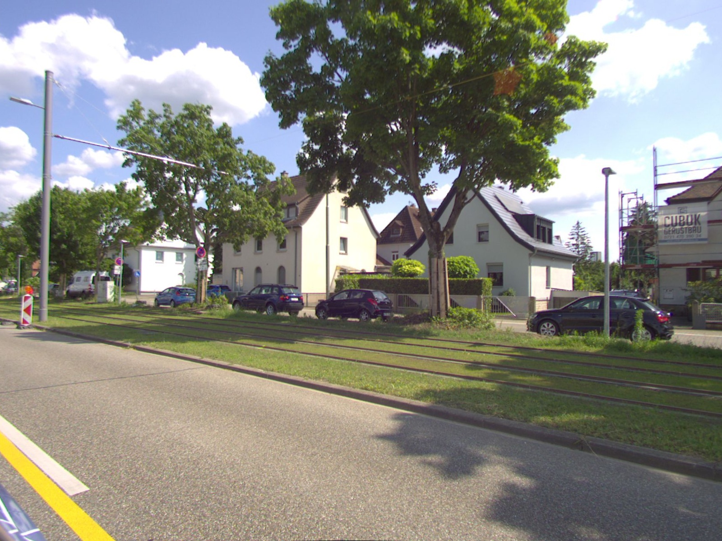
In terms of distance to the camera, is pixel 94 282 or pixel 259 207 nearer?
pixel 259 207

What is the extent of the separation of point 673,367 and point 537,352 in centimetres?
271

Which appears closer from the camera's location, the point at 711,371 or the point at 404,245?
the point at 711,371

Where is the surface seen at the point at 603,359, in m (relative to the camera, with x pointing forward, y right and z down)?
(9.84, 5.22, 1.86)

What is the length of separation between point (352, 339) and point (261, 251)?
29920mm

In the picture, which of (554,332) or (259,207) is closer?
(554,332)

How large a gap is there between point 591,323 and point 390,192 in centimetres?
1179

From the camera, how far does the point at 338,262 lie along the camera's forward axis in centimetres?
4176

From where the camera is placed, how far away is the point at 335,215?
41.6 metres

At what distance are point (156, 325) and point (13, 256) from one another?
5330 centimetres

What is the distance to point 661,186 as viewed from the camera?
23152 mm

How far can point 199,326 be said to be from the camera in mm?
17868

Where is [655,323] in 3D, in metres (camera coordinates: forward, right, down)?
(12.46, 8.02, 1.41)

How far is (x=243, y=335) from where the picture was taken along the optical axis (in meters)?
14.2

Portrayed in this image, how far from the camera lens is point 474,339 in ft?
43.7

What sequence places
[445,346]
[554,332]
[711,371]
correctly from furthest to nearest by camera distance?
[554,332]
[445,346]
[711,371]

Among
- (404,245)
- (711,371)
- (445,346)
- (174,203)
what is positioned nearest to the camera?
(711,371)

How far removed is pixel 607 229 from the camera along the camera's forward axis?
1206cm

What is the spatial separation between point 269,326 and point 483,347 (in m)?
9.05

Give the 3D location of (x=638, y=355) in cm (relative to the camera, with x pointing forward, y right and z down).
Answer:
(1024, 621, 186)

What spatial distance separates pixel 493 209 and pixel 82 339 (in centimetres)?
2429

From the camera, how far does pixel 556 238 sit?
1438 inches

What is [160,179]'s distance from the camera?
92.9 ft
